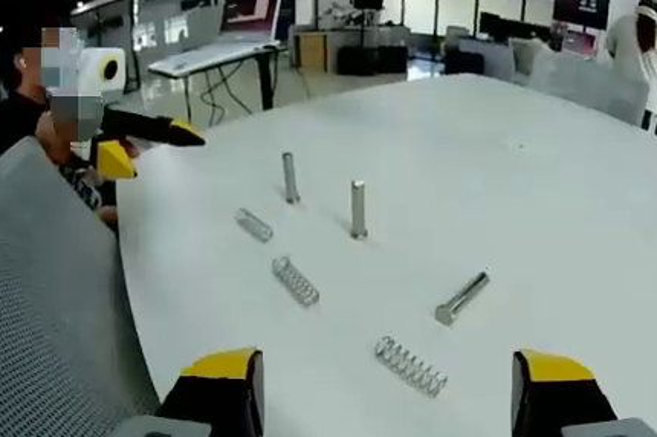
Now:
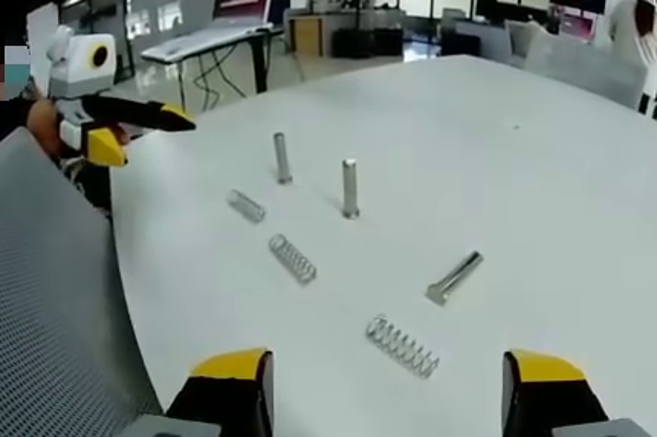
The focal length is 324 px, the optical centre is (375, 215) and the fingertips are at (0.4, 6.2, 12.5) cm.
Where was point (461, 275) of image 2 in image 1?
[469, 295]
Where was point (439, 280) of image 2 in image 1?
[447, 300]
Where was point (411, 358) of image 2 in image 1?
[420, 377]
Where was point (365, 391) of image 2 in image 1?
[373, 410]
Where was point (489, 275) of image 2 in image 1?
[496, 295]
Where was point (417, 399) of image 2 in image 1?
[425, 419]
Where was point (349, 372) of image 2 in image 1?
[356, 391]
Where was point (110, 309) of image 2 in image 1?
[117, 323]
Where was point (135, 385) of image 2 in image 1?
[141, 398]
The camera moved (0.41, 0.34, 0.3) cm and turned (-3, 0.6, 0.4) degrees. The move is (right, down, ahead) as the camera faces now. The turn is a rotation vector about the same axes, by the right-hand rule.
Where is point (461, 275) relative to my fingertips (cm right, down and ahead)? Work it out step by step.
Same point in image 1: (469, 295)
Lens distortion: small
Corrected for the turn = (469, 295) rotated by (3, -0.6, -0.4) degrees = (465, 276)
Shift in x = 465 - 461 = 4 px, too small to triangulate
Estimated depth: about 24.7 cm
Right of the camera: about 6.8 cm
Down from the camera: about 4.8 cm
Offset = (right, down, depth) - fingertips = (6.8, 4.8, 24.7) - (0.4, 6.2, 12.5) = (6.4, -1.4, 12.2) cm
Would the fingertips close on that exact spot? no
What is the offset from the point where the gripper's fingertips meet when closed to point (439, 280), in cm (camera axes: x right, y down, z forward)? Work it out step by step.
Same point in image 1: (447, 300)
Lens distortion: small
Corrected for the turn = (447, 300) rotated by (3, -0.6, -0.4) degrees = (443, 281)
Shift in x = 443 - 439 = 4 px, too small to triangulate
Estimated depth: about 24.5 cm
Right of the camera = (x - centre x) * depth / focal length = (439 - 375) * 24.5 / 324 = 4.8 cm
Down from the camera = (y - centre y) * depth / focal length = (280 - 215) * 24.5 / 324 = 4.9 cm
Offset = (right, down, depth) - fingertips = (4.8, 4.9, 24.5) - (0.4, 6.2, 12.5) = (4.4, -1.3, 12.0) cm
Would the fingertips close on that exact spot? no
